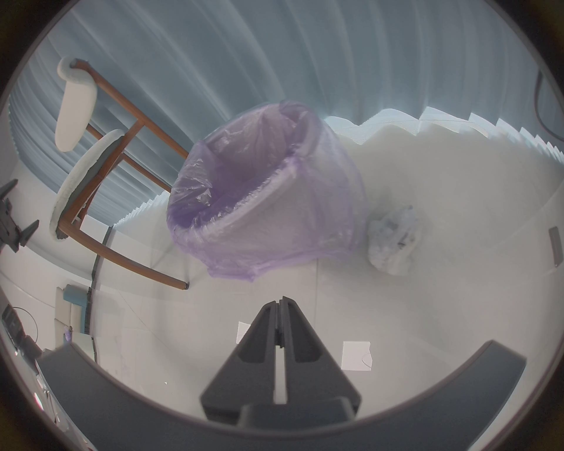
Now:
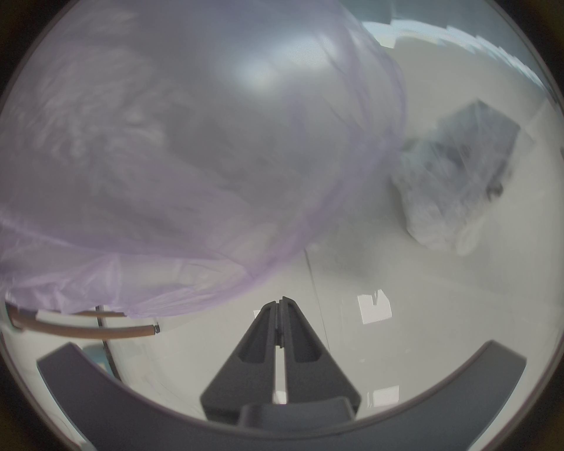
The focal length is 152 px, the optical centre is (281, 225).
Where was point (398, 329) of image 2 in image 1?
[351, 301]
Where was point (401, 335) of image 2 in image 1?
[352, 306]
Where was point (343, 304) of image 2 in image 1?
[327, 282]
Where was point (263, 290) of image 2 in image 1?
[289, 267]
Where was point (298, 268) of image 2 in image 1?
[310, 260]
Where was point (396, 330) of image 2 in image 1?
[350, 302]
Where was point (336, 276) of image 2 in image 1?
[327, 267]
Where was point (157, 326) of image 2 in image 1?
[187, 283]
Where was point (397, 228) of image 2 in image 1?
[361, 254]
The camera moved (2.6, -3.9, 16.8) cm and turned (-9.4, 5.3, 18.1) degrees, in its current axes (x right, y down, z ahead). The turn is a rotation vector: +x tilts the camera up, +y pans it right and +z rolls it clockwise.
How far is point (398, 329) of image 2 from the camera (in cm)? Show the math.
In image 1: (351, 301)
Lens distortion: too large to triangulate
Estimated depth ≈ 9.7 cm
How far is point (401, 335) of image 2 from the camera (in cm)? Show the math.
In image 1: (352, 306)
Lens distortion: too large to triangulate
Estimated depth ≈ 9.4 cm
